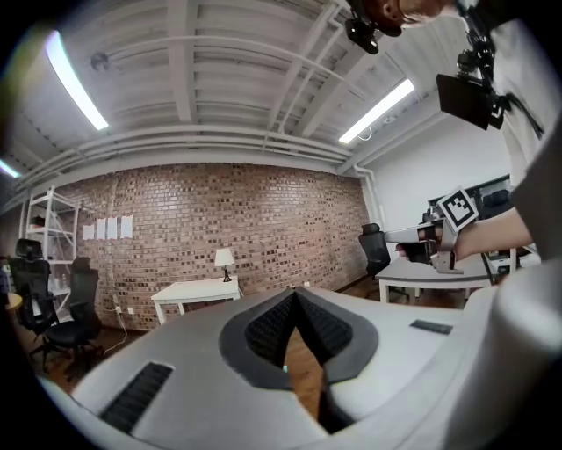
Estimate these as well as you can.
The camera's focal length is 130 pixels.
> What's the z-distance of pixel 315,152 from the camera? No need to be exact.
The camera is 2.04 m from pixel 315,152.
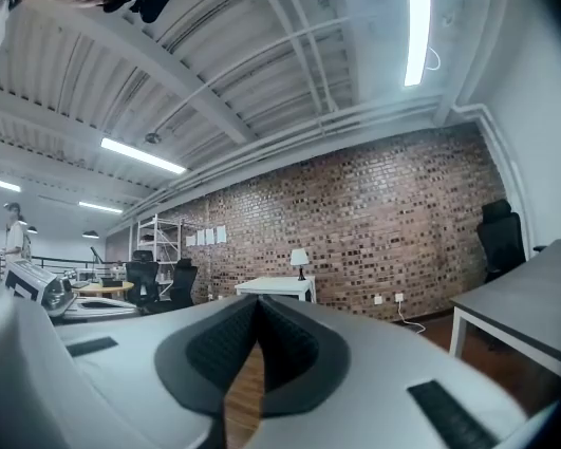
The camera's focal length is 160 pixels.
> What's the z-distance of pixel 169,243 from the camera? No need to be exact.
The camera is 2.78 m from pixel 169,243.
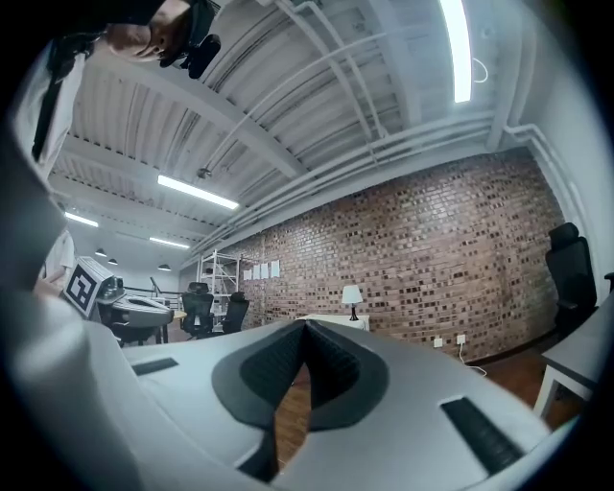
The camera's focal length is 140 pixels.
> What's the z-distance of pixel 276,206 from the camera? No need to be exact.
The camera is 2.39 m from pixel 276,206.
